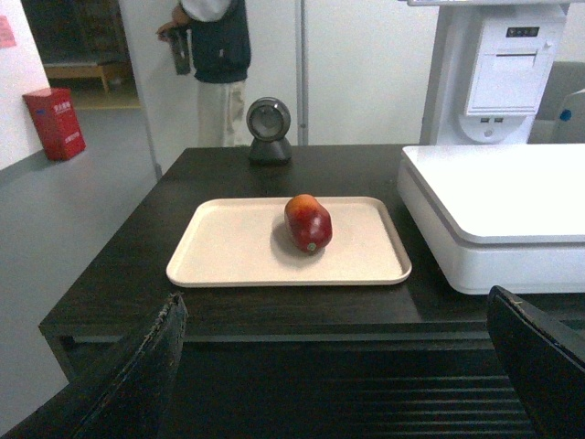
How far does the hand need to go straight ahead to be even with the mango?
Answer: 33.6 cm
